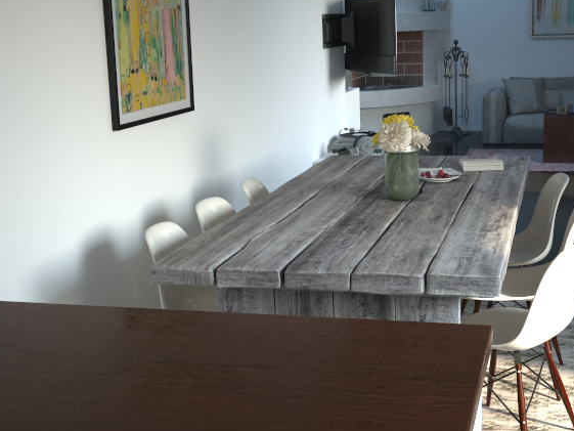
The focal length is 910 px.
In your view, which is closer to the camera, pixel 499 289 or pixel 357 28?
pixel 499 289

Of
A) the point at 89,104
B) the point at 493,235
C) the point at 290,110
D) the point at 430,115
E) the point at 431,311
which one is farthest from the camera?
the point at 430,115

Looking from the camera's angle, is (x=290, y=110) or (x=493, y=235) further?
(x=290, y=110)

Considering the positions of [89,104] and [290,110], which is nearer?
[89,104]

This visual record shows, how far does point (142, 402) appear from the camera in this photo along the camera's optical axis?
5.25 ft

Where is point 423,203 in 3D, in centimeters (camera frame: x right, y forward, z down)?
(57, 379, -5)

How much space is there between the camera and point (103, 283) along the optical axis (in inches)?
149

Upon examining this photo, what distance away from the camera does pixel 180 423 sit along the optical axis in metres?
1.51

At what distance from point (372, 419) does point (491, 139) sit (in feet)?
31.8

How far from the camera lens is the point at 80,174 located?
357 centimetres

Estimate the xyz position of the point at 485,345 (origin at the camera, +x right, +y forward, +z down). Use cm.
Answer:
(39, 178, 26)

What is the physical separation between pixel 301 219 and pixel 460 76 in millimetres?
8759

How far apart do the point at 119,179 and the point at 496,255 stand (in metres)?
1.70

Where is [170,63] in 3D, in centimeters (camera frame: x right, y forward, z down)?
(-54, 427, -71)

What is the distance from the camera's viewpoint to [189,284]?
9.80 ft

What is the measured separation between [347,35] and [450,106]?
498 centimetres

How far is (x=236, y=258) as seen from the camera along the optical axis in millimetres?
3047

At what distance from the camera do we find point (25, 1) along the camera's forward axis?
10.5ft

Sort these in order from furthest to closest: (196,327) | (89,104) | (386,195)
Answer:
(386,195) > (89,104) > (196,327)

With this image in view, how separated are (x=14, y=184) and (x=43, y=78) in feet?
1.37

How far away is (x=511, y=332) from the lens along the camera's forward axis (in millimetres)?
3324

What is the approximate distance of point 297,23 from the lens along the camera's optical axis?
630 cm

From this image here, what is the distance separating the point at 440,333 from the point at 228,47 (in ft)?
11.3
